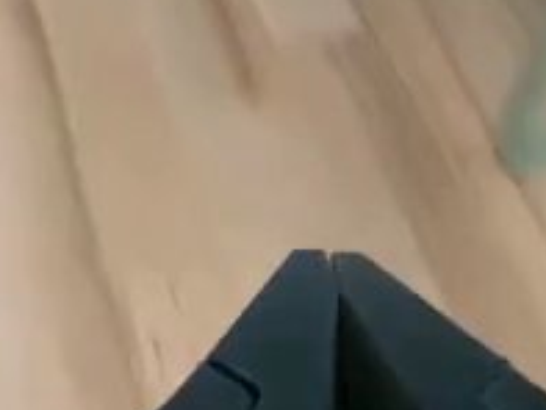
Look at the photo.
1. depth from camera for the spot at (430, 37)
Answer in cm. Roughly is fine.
39
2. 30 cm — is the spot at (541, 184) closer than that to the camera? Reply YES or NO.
NO
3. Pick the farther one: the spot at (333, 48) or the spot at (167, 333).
spot at (333, 48)
